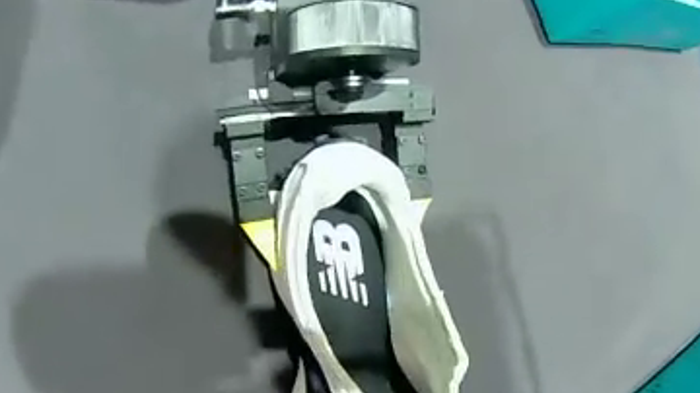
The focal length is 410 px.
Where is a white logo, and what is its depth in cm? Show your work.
Position in the image: (337, 244)
Endpoints: (334, 225), (345, 299)
Size in the image = sqrt((345 - 334)^2 + (299 - 225)^2) = 75 px
Physical size ≈ 4.7 cm
Distance from the camera = focal length * physical size / size in the image = 410 * 4.7 / 75 = 25.7 cm
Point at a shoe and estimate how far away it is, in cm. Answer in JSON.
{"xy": [358, 290], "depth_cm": 26.2}
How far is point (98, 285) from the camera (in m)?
0.234
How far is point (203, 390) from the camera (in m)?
0.263
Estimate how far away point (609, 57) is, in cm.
39.1
